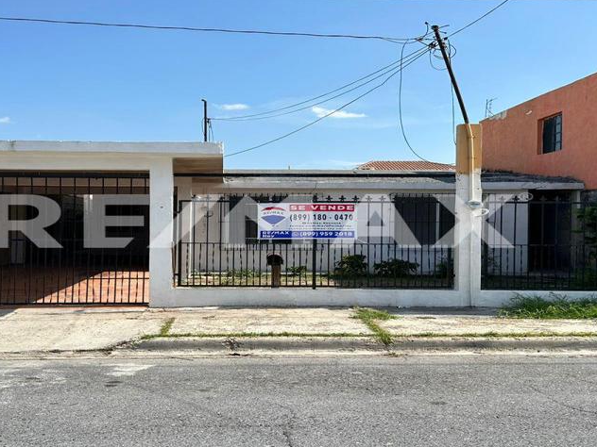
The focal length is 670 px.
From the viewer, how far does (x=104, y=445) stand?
4257mm

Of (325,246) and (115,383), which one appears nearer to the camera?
(115,383)

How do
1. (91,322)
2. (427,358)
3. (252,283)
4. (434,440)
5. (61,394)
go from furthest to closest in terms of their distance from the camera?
(252,283)
(91,322)
(427,358)
(61,394)
(434,440)

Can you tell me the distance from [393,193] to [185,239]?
206 inches

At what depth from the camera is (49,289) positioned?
519 inches

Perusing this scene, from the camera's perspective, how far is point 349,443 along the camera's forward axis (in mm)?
4393

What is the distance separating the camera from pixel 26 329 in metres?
8.59

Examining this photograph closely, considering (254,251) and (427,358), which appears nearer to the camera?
(427,358)

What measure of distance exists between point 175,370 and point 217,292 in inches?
150

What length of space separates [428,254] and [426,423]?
11.7 m

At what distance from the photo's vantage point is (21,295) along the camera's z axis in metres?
12.2

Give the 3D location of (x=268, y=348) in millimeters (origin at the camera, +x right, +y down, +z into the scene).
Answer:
(-354, 1459, 7777)

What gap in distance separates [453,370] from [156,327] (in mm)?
3862

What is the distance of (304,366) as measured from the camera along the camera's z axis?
272 inches

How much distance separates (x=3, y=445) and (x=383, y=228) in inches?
517

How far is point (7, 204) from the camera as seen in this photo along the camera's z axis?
18053mm

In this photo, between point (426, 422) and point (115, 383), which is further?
point (115, 383)

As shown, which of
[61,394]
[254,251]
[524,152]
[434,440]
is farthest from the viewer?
[524,152]

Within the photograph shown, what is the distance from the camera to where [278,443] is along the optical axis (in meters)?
4.37

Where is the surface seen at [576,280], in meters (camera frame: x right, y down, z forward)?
(5.41, 1.12, 13.39)

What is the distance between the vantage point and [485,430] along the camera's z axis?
4.70m

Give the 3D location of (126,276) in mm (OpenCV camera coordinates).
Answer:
(-4368, 1350, 16654)

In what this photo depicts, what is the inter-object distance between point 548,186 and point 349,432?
1341 cm
